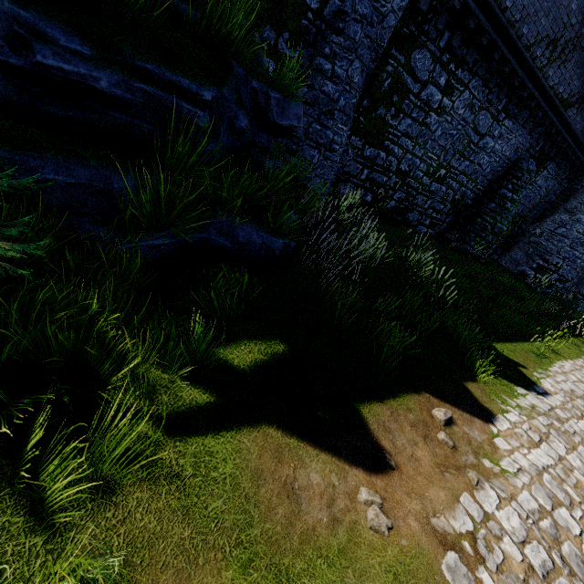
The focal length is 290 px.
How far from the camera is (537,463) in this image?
4461mm

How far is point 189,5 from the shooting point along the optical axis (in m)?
4.79

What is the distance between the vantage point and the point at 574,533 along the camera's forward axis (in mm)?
3646

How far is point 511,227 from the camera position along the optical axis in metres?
20.6

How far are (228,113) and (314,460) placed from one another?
521 centimetres

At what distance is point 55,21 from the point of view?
3.06 m

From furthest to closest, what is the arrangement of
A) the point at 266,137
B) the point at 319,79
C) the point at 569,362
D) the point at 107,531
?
the point at 569,362 → the point at 319,79 → the point at 266,137 → the point at 107,531

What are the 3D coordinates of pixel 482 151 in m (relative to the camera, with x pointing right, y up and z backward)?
(9.50, 7.04, -14.58)

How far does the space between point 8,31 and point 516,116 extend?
18.1m

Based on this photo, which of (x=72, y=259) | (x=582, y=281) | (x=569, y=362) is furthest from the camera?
(x=582, y=281)

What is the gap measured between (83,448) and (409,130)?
14293 mm

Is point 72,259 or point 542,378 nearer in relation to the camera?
point 72,259

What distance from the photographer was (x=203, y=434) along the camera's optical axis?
2.77m

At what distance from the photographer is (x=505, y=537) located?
3.15 m

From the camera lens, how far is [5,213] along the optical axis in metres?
2.93

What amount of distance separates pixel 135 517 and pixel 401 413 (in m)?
3.45

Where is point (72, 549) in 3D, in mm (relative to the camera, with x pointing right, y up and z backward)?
(-1255, -1474, -1670)

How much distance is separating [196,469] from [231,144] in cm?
498

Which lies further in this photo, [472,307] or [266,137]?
[472,307]

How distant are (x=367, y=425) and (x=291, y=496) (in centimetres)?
145

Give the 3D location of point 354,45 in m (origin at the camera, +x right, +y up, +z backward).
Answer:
(1.86, 7.36, -8.70)

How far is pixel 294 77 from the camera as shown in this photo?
5.54 m
